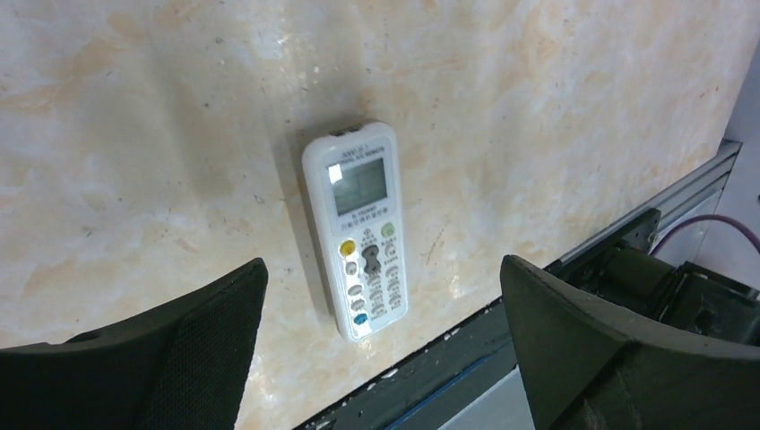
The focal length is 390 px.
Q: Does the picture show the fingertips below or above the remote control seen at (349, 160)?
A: below
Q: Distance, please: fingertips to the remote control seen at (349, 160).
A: 0.058 meters
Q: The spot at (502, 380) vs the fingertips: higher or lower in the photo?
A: lower
